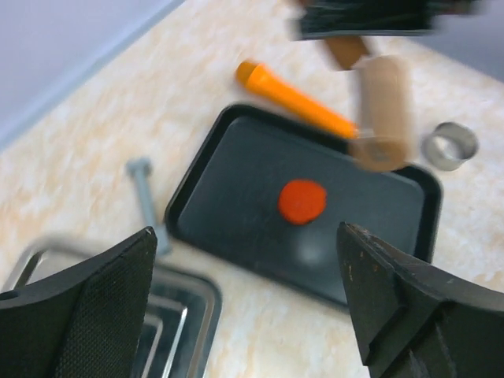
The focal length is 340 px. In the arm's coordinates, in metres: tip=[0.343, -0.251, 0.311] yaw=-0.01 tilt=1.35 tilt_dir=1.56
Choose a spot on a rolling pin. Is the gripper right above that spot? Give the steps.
Rolling pin: pixel (381, 150)
Going straight down, the gripper lands at: (242, 319)
Error right in the picture ≈ 0.091 m
Error up in the picture ≈ 0.082 m
Picture right, in the arm's axes = (cos(yaw), sin(yaw)) = (cos(-0.01), sin(-0.01)) = (1.000, -0.010)
Picture up, in the arm's axes = (-sin(yaw), cos(yaw)) = (0.010, 1.000)
Move = error right · picture right + error up · picture up = 0.091 · (1.000, -0.010) + 0.082 · (0.010, 1.000) = (0.092, 0.081) m
Target = tip + move = (0.343, -0.251) + (0.092, 0.081) = (0.435, -0.170) m
Length of the move = √(0.092² + 0.081²) = 0.123 m
Lined up (within 0.02 m)? 0.123 ≥ 0.02, so no
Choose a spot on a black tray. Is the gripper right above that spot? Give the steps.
Black tray: pixel (263, 150)
Going straight down, the gripper lands at: (242, 319)
Error right in the picture ≈ 0.027 m
Error up in the picture ≈ 0.243 m
Picture right, in the arm's axes = (cos(yaw), sin(yaw)) = (cos(-0.01), sin(-0.01)) = (1.000, -0.010)
Picture up, in the arm's axes = (-sin(yaw), cos(yaw)) = (0.010, 1.000)
Move = error right · picture right + error up · picture up = 0.027 · (1.000, -0.010) + 0.243 · (0.010, 1.000) = (0.029, 0.243) m
Target = tip + move = (0.343, -0.251) + (0.029, 0.243) = (0.372, -0.008) m
Length of the move = √(0.029² + 0.243²) = 0.245 m
Lined up (within 0.02 m)? 0.245 ≥ 0.02, so no
